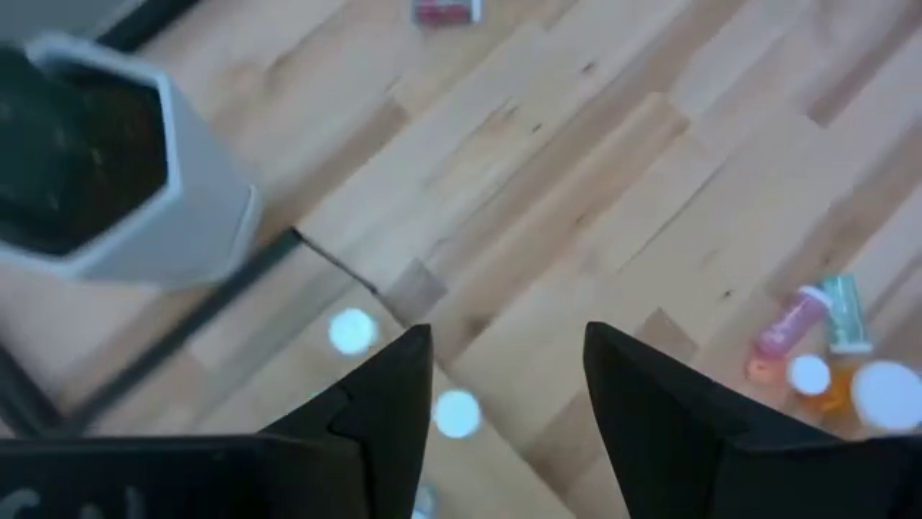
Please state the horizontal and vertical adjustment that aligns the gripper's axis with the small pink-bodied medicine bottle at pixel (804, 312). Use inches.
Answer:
Right: 10.2 in, then down: 4.2 in
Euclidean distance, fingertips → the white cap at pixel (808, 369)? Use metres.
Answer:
Around 0.312 m
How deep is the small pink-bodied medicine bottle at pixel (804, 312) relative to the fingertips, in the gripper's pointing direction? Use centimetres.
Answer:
Around 23.9 cm
